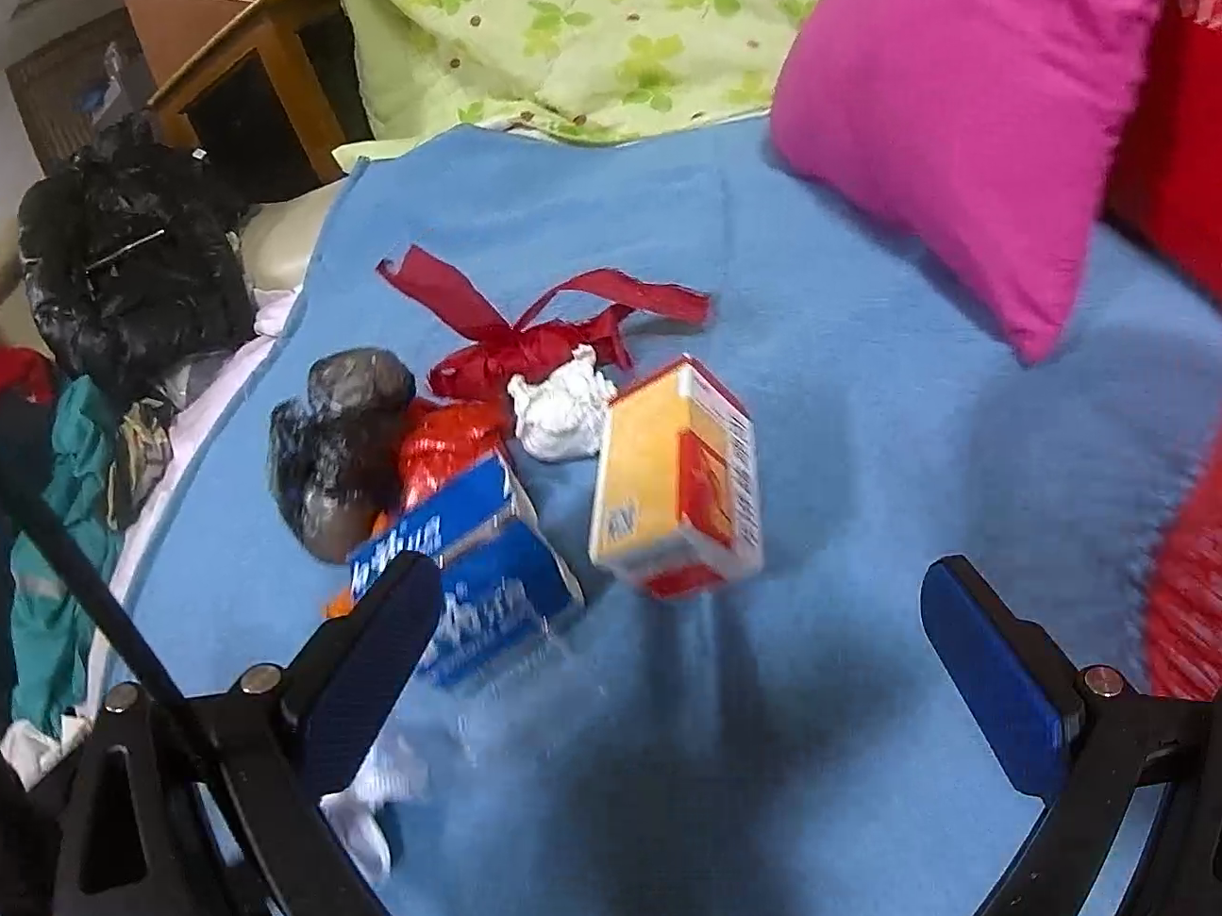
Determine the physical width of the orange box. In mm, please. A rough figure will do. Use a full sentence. The width of the orange box is 66 mm.
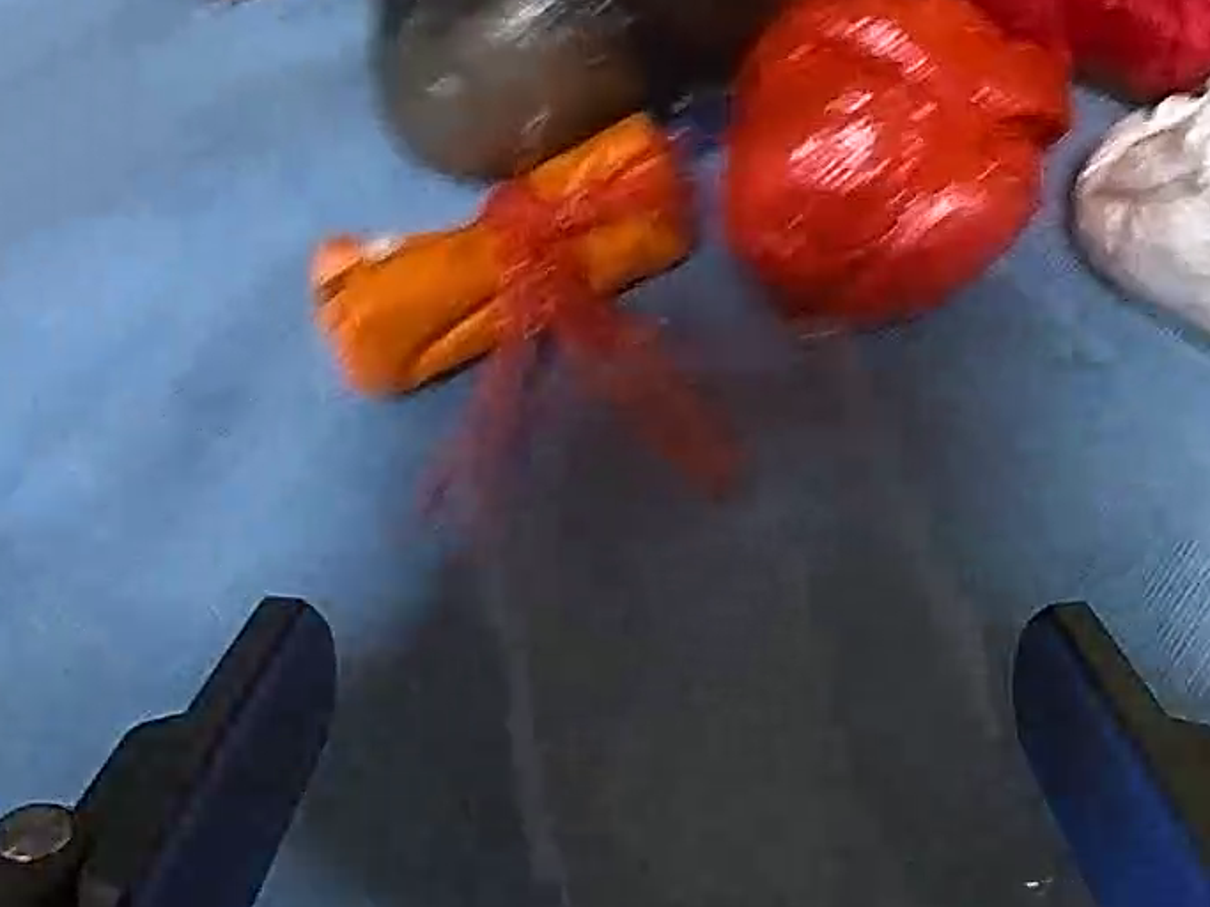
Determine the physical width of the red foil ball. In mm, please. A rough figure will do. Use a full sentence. The width of the red foil ball is 57 mm.
